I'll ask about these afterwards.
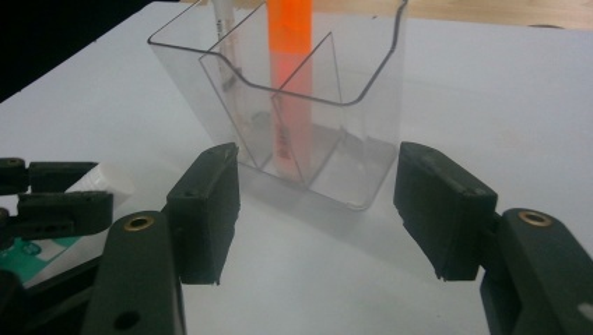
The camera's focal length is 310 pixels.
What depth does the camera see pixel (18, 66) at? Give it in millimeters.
515 mm, roughly.

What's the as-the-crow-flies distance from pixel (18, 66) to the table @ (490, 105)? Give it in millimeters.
Somewhere around 692 mm.

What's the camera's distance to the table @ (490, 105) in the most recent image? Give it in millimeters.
It's about 218 mm away.

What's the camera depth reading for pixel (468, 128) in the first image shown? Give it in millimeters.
209 mm.

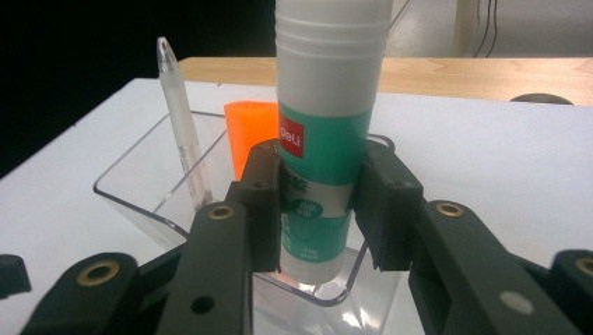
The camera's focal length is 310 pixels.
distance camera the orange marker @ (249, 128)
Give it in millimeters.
The depth is 127 mm.

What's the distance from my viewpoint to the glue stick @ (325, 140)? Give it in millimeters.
About 81 mm.

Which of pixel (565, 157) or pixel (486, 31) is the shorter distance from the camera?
The closer one is pixel (565, 157).

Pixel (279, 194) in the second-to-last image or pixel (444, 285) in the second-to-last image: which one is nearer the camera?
It looks like pixel (444, 285) in the second-to-last image is nearer.

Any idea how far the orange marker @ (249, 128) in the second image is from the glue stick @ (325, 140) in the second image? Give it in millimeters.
The distance is about 54 mm.

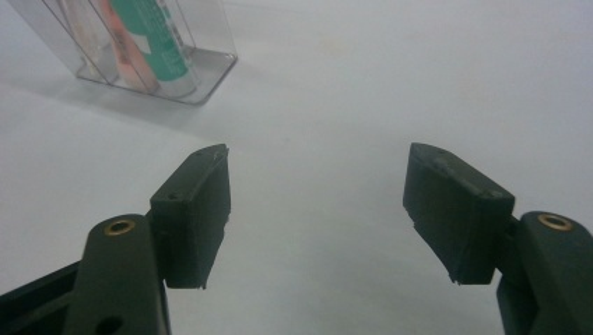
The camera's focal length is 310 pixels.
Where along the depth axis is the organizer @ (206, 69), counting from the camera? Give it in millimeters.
204 mm, roughly.

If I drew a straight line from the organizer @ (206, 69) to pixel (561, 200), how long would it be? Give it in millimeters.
~216 mm

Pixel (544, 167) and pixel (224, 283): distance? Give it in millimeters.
Close to 175 mm.

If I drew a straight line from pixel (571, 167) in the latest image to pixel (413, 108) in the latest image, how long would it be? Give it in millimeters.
They're about 87 mm apart.

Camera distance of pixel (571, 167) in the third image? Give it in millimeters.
Roughly 159 mm from the viewpoint.

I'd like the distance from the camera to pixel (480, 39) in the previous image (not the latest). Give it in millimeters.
It's about 1467 mm away.

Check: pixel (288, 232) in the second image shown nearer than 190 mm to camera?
yes

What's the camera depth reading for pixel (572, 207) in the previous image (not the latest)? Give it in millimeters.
About 178 mm.

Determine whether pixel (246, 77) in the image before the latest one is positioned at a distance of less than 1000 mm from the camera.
yes

